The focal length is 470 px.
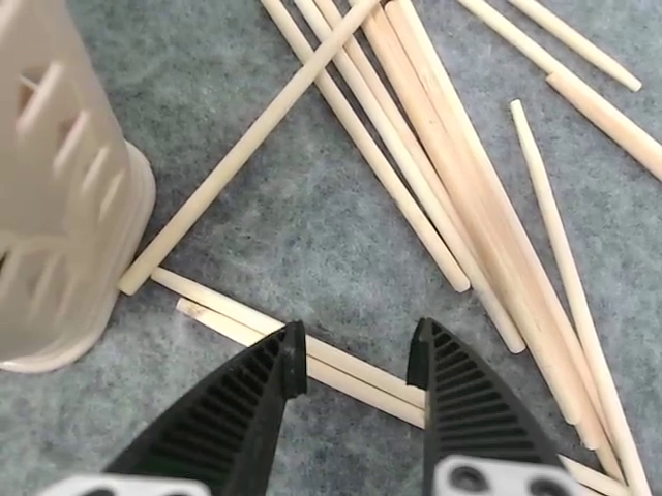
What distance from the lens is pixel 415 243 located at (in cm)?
16.5

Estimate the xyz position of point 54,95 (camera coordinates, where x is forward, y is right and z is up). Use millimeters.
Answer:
(79, -48, 26)

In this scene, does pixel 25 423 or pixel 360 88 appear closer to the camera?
pixel 25 423

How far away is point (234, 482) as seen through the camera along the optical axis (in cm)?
7.7

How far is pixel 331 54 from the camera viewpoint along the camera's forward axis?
0.552 feet

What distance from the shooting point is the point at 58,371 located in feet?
0.442

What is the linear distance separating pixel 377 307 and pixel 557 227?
7.5 centimetres

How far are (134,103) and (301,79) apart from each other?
0.056 meters

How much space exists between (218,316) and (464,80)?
0.425 feet

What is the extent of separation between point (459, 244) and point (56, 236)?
0.394 ft

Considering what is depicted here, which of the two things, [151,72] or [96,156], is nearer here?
[96,156]

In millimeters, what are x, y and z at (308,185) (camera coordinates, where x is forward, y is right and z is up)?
(161, -12, 22)

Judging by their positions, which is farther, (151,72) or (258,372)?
(151,72)

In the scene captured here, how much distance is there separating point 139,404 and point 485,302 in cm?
11.5

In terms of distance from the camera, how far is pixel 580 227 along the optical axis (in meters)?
0.181

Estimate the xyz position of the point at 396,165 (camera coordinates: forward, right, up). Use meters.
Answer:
(0.169, 0.020, 0.030)

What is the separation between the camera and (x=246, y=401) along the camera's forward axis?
0.316 feet

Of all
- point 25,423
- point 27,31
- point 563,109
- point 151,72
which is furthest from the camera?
point 563,109

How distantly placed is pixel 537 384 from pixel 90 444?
0.469ft

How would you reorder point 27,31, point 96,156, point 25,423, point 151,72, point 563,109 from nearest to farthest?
point 27,31 < point 96,156 < point 25,423 < point 151,72 < point 563,109

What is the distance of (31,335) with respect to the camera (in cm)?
10.5

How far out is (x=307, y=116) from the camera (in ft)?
0.546

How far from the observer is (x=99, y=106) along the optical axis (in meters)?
0.098
